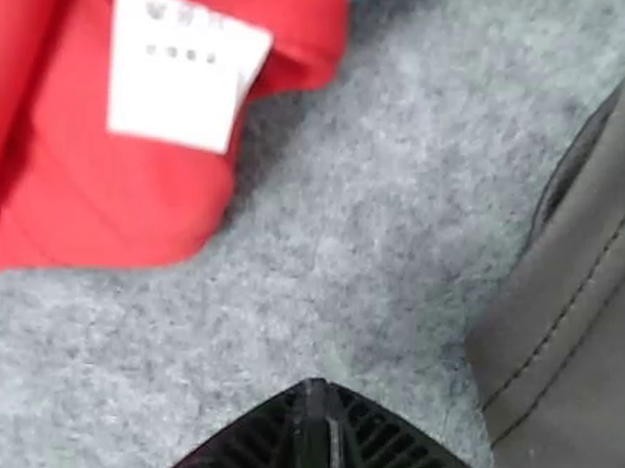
Of the white label at <187, 61> and the red shirt, the lower depth value goes to the white label.
The physical width of the white label at <187, 61> comes out to 1.6cm.
The straight-line distance between the white label at <187, 61> and the red shirt at <22, 179> is 4.5cm.
